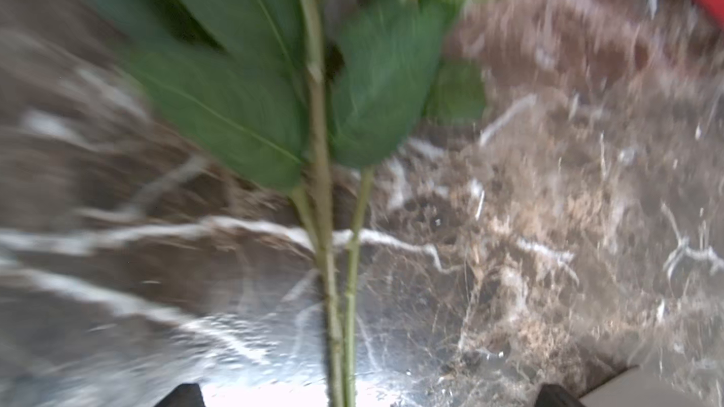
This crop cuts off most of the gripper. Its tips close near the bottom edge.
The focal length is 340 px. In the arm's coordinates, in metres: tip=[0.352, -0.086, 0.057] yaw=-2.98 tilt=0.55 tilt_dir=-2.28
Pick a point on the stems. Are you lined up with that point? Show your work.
Stems: pixel (333, 329)
Spot straight below the gripper: (316, 325)
Gap right in the image ≈ 0.008 m
Gap up in the image ≈ -0.002 m
Image right, in the arm's axes = (cos(yaw), sin(yaw)) = (cos(-2.98), sin(-2.98)) = (-0.987, -0.161)
Image up, in the arm's axes = (-sin(yaw), cos(yaw)) = (0.161, -0.987)
Move = gap right * image right + gap up * image up = 0.008 * (-0.987, -0.161) + (-0.002) * (0.161, -0.987) = (-0.008, 0.001) m
New position = tip + move = (0.352, -0.086) + (-0.008, 0.001) = (0.344, -0.085) m
Distance to move = sqrt((-0.008)^2 + 0.001^2) = 0.008 m
Lined up (within 0.02 m)? 0.008 < 0.02, so yes
